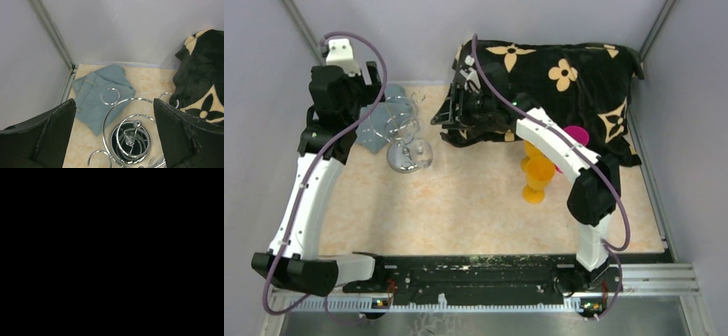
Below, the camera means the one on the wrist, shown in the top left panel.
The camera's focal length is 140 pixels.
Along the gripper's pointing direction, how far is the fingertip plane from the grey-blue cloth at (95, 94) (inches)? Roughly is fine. 10
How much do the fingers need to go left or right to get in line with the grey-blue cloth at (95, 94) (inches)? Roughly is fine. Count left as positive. 3
